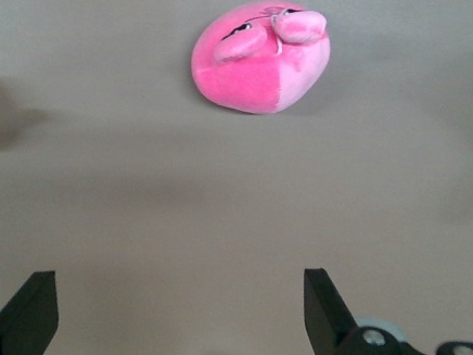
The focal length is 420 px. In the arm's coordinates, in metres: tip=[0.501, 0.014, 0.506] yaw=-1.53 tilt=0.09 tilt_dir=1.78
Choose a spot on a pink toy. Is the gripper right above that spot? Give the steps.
Pink toy: at (260, 56)
Where the gripper would land: (228, 118)
Error right in the picture ≈ 0.046 m
Error up in the picture ≈ 0.093 m
Picture right, in the arm's axes = (cos(yaw), sin(yaw)) = (cos(-1.53), sin(-1.53)) = (0.041, -0.999)
Picture up, in the arm's axes = (-sin(yaw), cos(yaw)) = (0.999, 0.041)
Move = error right × picture right + error up × picture up = 0.046 × (0.041, -0.999) + 0.093 × (0.999, 0.041) = (0.095, -0.042) m
New position = tip + move = (0.501, 0.014) + (0.095, -0.042) = (0.596, -0.028) m
Length of the move = √(0.095² + (-0.042)²) = 0.104 m
Lined up (within 0.02 m)? 0.104 ≥ 0.02, so no
